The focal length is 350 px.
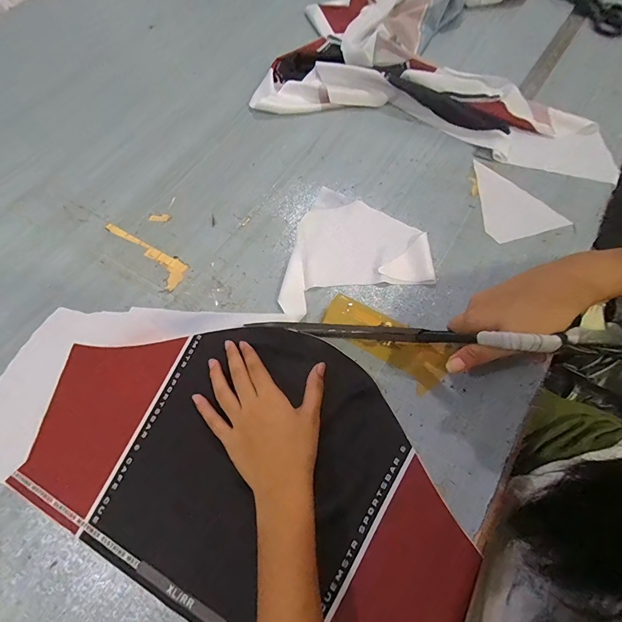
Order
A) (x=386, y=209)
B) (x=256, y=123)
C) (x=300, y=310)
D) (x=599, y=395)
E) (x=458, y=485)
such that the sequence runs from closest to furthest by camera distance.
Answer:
(x=458, y=485), (x=300, y=310), (x=386, y=209), (x=256, y=123), (x=599, y=395)

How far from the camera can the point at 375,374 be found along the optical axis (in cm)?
36.1

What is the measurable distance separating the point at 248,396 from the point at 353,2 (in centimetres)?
80.1

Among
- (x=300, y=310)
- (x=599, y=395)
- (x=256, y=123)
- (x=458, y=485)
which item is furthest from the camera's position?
(x=599, y=395)

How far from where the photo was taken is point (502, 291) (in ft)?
1.00

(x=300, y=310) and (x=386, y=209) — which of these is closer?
(x=300, y=310)

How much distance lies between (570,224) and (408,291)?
0.22 m

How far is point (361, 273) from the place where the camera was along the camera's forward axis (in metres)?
0.42

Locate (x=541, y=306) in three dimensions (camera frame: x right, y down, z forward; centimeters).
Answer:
(17.9, -0.4, 27.4)

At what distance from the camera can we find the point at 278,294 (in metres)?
0.41

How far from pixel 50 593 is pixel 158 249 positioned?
356 mm

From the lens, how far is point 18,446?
1.141 feet

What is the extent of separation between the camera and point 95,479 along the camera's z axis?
0.33 metres

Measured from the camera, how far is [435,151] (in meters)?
0.51

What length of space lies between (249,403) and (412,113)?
1.644 ft

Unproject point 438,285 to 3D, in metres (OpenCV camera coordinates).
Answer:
(0.146, -0.030, 0.402)

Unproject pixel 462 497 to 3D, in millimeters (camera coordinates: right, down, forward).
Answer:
(131, 161, 305)

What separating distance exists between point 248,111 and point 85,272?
362 mm

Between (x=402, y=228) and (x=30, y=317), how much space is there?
1.520ft

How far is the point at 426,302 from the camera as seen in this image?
1.297 ft

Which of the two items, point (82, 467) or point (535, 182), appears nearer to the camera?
point (82, 467)

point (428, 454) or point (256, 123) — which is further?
point (256, 123)

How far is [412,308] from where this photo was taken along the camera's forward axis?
0.39 metres
